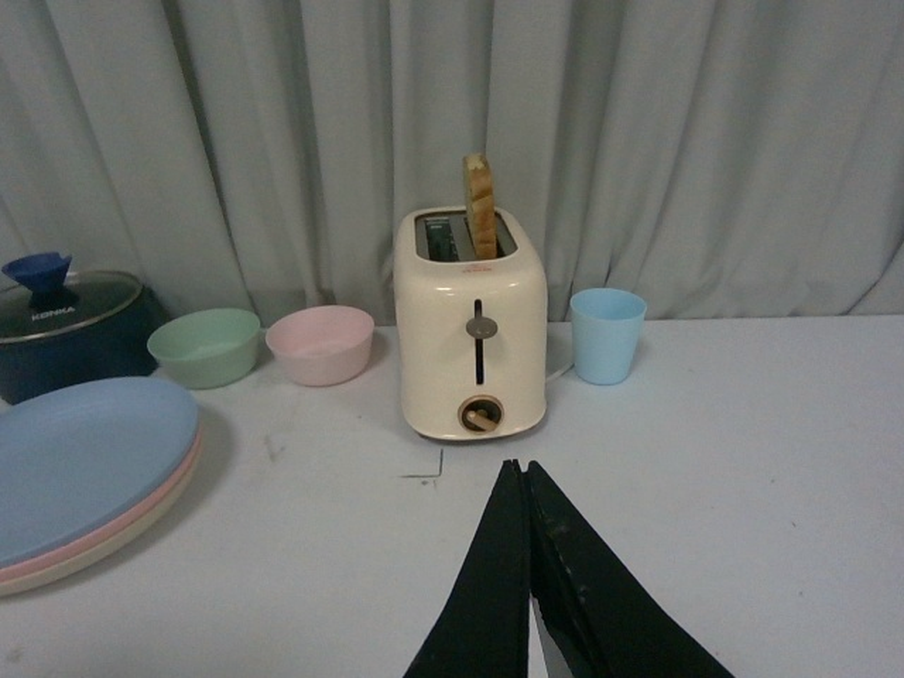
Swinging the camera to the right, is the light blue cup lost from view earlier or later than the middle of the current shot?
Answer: Later
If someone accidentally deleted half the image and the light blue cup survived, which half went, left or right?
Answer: Left
